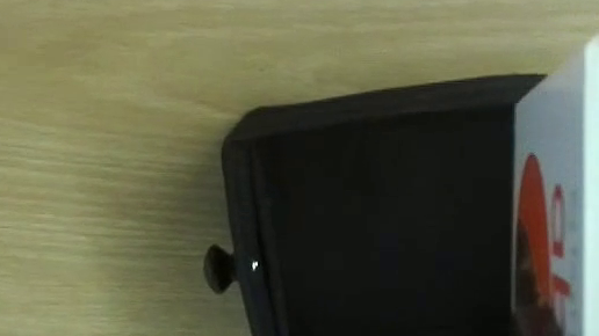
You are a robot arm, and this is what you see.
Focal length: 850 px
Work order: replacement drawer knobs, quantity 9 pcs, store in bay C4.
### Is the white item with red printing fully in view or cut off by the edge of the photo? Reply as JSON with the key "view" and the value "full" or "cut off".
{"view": "cut off"}

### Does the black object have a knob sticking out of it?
Yes, it does.

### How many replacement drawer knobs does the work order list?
The work order lists 9 pcs.

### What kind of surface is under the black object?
A light wood-grain surface.

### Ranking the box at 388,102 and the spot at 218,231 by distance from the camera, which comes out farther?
the spot at 218,231

